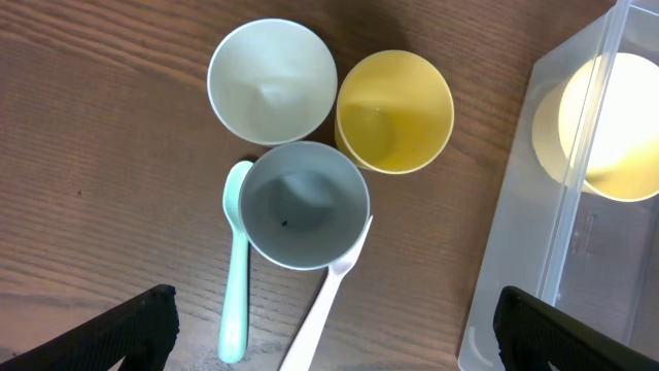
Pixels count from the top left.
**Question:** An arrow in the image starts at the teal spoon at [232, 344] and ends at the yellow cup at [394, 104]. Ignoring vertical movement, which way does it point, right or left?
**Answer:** right

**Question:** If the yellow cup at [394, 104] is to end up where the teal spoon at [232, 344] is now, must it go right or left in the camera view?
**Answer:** left

